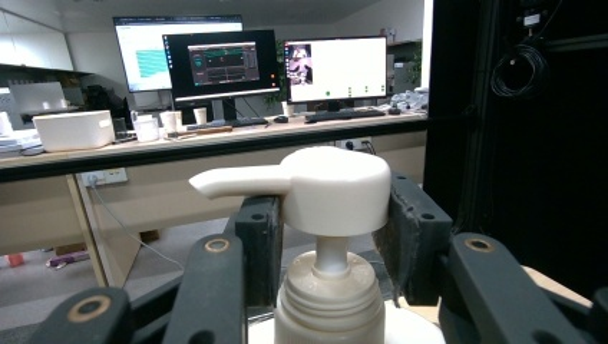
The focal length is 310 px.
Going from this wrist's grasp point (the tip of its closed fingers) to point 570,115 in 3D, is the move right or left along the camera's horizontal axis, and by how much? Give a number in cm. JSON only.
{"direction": "right", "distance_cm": 83.1}

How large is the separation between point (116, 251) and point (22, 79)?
4.25 meters

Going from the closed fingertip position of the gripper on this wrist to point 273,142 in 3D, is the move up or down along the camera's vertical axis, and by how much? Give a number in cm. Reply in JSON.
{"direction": "up", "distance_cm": 10.7}

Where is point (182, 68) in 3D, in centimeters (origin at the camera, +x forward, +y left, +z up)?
(163.4, 64.0, 55.2)

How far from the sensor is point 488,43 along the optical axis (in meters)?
1.08

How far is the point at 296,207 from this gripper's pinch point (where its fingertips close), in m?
0.03

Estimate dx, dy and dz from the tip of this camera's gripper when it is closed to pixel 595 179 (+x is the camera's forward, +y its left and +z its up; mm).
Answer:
(835, -886, -15)

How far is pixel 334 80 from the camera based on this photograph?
1729 mm

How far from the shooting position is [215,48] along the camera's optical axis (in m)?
1.64

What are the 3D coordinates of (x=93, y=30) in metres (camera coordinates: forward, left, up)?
(4.406, 3.004, 2.029)

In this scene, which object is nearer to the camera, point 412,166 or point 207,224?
point 412,166

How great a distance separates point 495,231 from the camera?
4.322 ft

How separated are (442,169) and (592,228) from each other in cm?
49.9

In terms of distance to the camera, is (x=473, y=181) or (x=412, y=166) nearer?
(x=473, y=181)

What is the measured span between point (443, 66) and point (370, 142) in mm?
515

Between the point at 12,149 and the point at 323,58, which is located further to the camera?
the point at 323,58

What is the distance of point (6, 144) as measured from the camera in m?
1.29

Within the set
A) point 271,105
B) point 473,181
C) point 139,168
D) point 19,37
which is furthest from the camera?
point 19,37

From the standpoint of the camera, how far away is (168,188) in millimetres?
1442

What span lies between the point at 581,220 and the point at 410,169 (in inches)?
30.64

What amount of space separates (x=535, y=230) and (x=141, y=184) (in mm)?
1634

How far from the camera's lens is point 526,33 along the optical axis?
1002 millimetres

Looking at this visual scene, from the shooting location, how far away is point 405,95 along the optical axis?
72.28 inches

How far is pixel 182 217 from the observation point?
1496mm

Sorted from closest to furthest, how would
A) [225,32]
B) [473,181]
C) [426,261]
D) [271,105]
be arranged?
[426,261] < [473,181] < [225,32] < [271,105]

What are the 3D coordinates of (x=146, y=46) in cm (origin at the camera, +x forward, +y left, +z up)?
(359.5, 182.8, 146.8)

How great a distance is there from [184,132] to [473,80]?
126.0cm
